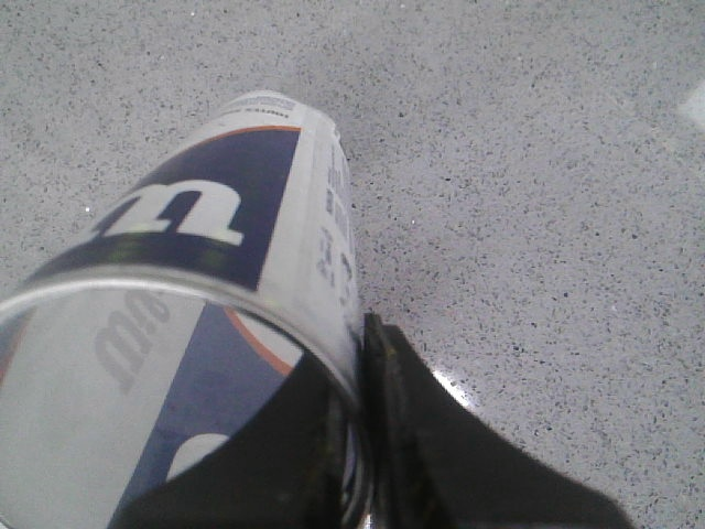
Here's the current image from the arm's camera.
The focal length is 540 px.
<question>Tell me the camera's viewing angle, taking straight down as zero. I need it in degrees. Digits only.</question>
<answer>11</answer>
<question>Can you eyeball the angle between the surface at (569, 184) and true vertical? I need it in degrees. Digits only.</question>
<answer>90</answer>
